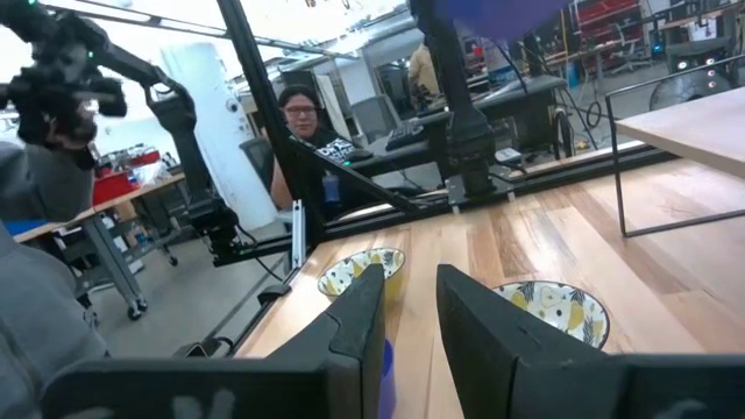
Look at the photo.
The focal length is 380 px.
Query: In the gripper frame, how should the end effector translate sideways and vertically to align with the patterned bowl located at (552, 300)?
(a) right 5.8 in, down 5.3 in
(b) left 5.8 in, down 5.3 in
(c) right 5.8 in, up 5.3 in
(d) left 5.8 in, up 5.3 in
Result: a
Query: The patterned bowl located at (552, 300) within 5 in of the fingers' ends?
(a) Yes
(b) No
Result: b
